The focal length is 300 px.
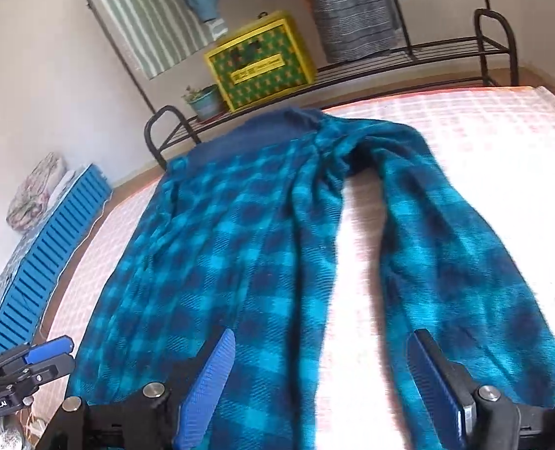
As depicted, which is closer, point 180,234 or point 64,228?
point 180,234

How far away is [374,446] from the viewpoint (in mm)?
175

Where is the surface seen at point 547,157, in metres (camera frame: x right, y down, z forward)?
(0.363, -0.103, 0.284)

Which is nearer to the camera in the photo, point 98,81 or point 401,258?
point 401,258

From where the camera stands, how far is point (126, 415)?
6.1 centimetres

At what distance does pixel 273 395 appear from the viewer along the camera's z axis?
22.3cm

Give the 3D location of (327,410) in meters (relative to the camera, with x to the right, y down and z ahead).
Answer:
(0.037, 0.151, 0.211)

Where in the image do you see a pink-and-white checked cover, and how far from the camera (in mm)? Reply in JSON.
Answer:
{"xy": [537, 184], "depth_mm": 267}

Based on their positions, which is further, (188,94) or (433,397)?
(188,94)

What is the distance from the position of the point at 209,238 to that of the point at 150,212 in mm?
213

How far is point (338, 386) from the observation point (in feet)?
0.728

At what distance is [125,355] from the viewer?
336 mm

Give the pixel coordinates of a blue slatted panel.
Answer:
(49, 248)

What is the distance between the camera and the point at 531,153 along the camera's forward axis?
301mm

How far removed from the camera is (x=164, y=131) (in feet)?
5.668

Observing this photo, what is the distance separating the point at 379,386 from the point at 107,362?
13.30 inches

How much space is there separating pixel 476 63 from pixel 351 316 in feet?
4.573

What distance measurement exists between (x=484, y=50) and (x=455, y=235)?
3.712 ft

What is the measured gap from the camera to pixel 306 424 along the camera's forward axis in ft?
0.655
